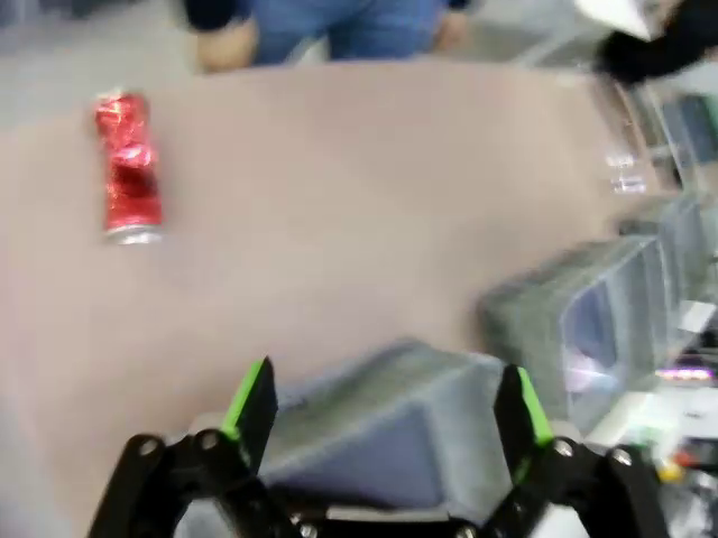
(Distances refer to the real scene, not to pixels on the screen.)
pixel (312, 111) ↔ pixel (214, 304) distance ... 23 centimetres.
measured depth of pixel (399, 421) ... 39 centimetres.
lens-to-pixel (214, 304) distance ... 34 centimetres.
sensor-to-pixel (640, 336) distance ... 51 centimetres.
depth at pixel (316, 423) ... 29 centimetres.
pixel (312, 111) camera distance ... 41 centimetres.
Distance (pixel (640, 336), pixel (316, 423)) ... 50 centimetres.
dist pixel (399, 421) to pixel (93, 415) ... 29 centimetres.
